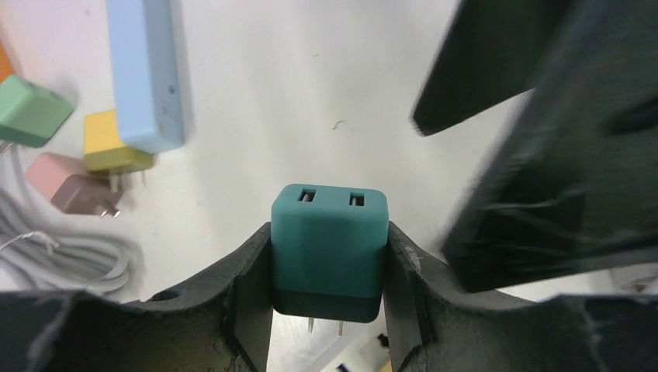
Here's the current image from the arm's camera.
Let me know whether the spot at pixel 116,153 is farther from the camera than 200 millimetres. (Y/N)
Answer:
Y
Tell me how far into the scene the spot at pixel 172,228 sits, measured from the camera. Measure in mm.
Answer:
About 262 millimetres.
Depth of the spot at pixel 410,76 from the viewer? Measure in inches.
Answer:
Estimated at 10.0 inches.
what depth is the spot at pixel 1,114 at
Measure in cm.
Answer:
Depth: 24.1 centimetres.
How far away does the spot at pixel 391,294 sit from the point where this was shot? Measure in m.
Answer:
The camera is 0.114 metres from the spot at pixel 391,294.
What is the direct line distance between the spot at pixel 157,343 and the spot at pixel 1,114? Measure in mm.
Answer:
My estimate is 298 millimetres.
